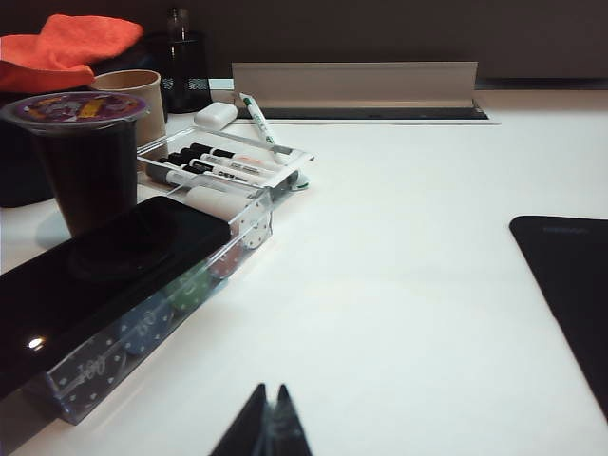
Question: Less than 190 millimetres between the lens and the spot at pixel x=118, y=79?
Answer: No.

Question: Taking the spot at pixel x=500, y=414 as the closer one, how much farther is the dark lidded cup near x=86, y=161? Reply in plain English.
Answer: by 64 millimetres

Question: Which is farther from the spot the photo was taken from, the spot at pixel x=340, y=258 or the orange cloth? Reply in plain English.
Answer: The orange cloth.

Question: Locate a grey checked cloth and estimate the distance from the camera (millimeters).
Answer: No grey checked cloth in view, so I can't say.

